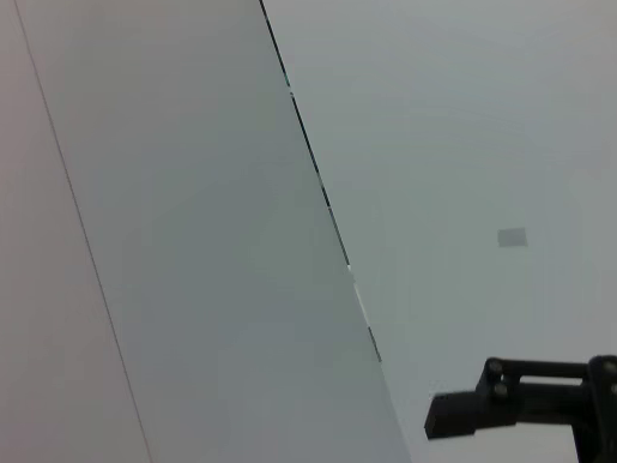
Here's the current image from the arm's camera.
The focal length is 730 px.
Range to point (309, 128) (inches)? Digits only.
35.2
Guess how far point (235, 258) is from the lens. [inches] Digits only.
27.5
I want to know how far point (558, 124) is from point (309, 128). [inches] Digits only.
11.2
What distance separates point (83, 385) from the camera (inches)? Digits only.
19.4
